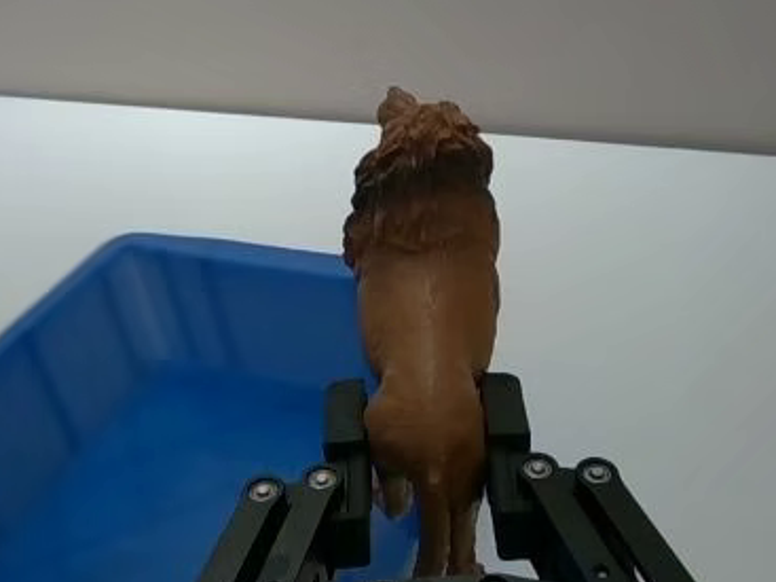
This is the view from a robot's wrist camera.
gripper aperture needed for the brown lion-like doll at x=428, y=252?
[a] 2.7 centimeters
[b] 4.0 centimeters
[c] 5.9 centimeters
[a] 2.7 centimeters
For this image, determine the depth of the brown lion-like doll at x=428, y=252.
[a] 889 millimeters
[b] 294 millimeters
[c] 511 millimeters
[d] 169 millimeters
[d] 169 millimeters
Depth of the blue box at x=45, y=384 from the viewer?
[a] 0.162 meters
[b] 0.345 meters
[b] 0.345 meters
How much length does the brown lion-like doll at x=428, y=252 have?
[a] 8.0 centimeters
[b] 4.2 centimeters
[a] 8.0 centimeters
